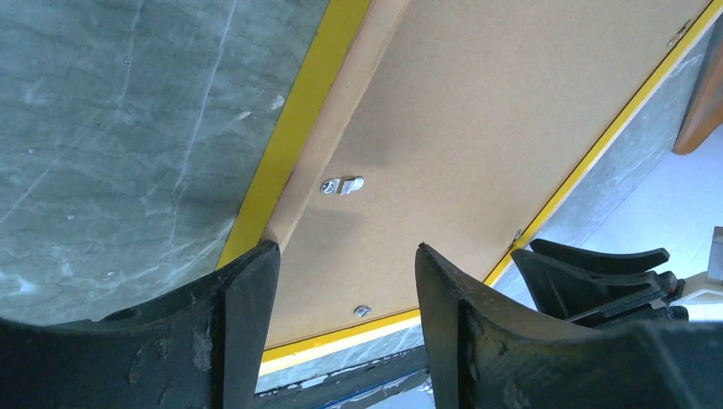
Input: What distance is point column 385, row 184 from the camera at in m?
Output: Roughly 0.198 m
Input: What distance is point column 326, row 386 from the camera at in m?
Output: Roughly 0.358 m
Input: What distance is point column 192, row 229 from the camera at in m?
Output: Roughly 0.148 m
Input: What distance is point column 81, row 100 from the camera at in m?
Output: Roughly 0.099 m
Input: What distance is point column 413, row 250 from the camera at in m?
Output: Roughly 0.269 m
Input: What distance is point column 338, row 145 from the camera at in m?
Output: Roughly 0.158 m
